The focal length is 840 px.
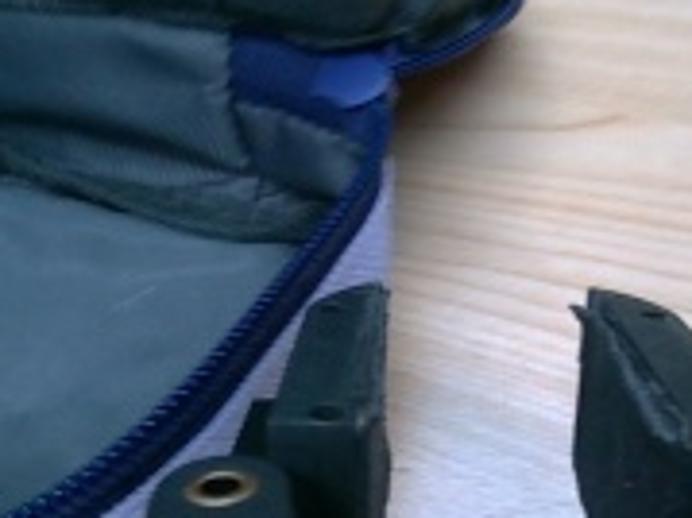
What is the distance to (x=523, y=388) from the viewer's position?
0.478 ft

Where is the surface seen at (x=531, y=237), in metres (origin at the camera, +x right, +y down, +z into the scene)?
(0.038, -0.004, 0.169)

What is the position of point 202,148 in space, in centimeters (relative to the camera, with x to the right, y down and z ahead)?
(-2.7, -2.1, 16.9)

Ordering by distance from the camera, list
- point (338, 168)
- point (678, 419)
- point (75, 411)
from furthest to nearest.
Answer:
point (338, 168) → point (75, 411) → point (678, 419)

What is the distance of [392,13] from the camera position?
0.506 ft

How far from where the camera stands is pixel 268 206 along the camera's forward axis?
16.6 centimetres

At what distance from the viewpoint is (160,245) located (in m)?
0.168

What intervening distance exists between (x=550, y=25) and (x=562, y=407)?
11.2 centimetres

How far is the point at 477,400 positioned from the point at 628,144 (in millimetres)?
74

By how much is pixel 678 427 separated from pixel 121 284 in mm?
113

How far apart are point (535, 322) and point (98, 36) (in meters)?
0.101

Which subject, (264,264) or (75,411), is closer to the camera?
(75,411)

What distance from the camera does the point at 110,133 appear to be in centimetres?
17.7

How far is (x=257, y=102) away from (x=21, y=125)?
5.6 cm

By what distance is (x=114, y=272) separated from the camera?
0.164m

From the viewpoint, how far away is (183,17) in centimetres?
16.5

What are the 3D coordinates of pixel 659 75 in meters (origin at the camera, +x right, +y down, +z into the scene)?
(0.074, -0.043, 0.197)

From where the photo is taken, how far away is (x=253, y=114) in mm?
164

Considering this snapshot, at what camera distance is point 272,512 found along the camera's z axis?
6.6cm

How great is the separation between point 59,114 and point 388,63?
0.232 ft

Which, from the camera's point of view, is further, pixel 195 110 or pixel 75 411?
pixel 195 110

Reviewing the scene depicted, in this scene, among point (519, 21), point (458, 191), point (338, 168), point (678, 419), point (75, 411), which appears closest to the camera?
point (678, 419)

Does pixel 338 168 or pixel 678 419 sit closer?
pixel 678 419
